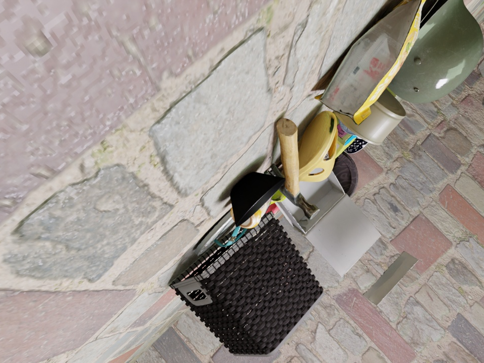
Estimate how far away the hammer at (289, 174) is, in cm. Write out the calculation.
Edge pixels: (281, 117), (308, 219)
Actual size across the view ≈ 18.7 cm
Apparent size = √((308 - 281)² + (219 - 117)²) = 106 px
Focal length ≈ 460 px
Depth = focal length × actual size / apparent size = 460 × 18.7 / 106 = 81.2 cm
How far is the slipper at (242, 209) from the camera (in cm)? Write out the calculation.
Edge pixels: (251, 172), (197, 254)
Actual size across the view ≈ 21.9 cm
Apparent size = √((251 - 197)² + (254 - 172)²) = 98 px
Depth = focal length × actual size / apparent size = 460 × 21.9 / 98 = 102.8 cm
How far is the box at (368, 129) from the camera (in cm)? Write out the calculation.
Edge pixels: (337, 139), (405, 111)
Actual size across the view ≈ 17.9 cm
Apparent size = √((405 - 337)² + (139 - 111)²) = 74 px
Depth = focal length × actual size / apparent size = 460 × 17.9 / 74 = 111.3 cm
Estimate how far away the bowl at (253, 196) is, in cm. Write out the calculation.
Edge pixels: (235, 225), (282, 177)
Actual size across the view ≈ 12.1 cm
Apparent size = √((282 - 235)² + (225 - 177)²) = 67 px
Depth = focal length × actual size / apparent size = 460 × 12.1 / 67 = 83.1 cm
